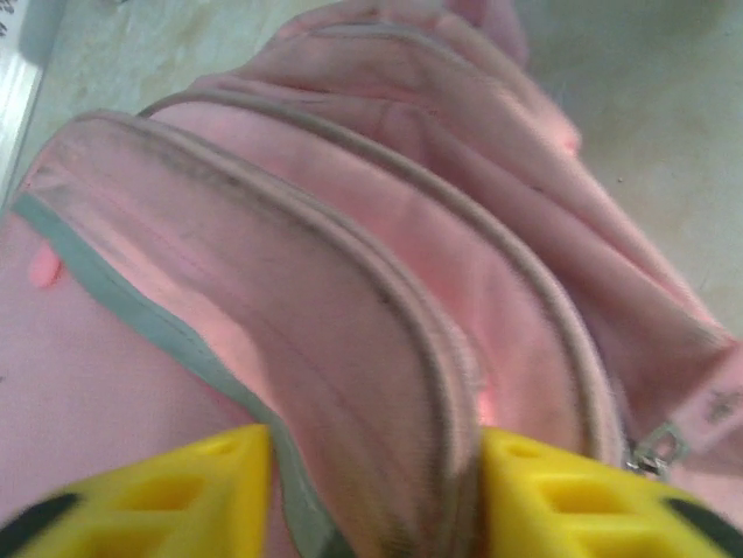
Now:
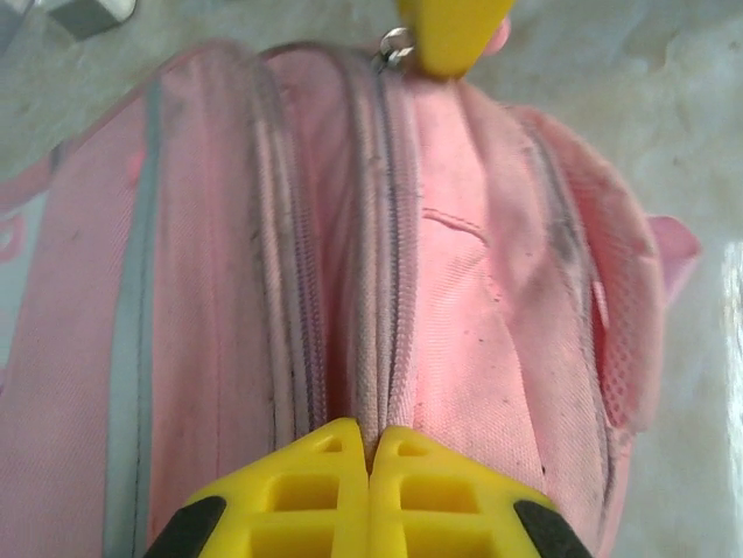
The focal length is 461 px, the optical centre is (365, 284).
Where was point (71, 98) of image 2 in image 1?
[124, 72]
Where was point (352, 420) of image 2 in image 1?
moved
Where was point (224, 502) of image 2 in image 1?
on the gripper
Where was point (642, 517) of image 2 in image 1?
out of view
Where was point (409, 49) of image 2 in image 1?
moved
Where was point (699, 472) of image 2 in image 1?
out of view
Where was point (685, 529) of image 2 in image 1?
out of view
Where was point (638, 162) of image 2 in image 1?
out of view
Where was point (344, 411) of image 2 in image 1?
moved
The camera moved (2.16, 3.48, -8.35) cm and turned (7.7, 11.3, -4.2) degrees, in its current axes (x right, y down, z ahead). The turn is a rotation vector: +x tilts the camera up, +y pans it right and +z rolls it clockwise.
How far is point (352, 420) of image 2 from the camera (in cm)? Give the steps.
In image 1: it moved, so can't triangulate
Depth by eye: about 9.3 cm
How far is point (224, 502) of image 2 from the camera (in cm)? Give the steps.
In image 1: it moves with the camera, so can't triangulate
Depth by eye: about 6.4 cm
